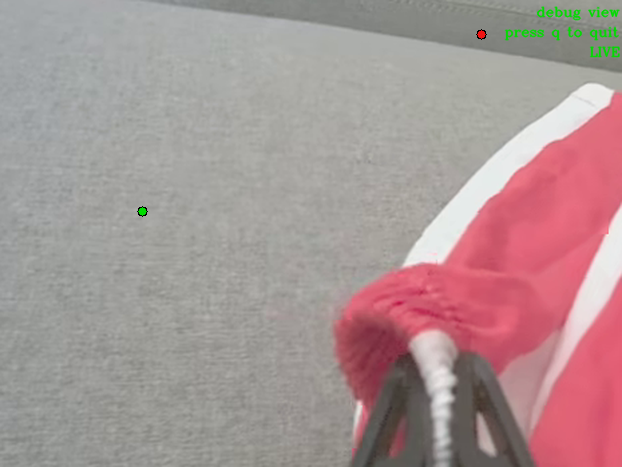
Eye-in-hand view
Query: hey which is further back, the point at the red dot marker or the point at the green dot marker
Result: point at the red dot marker
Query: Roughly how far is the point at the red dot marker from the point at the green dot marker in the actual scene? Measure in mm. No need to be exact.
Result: 403
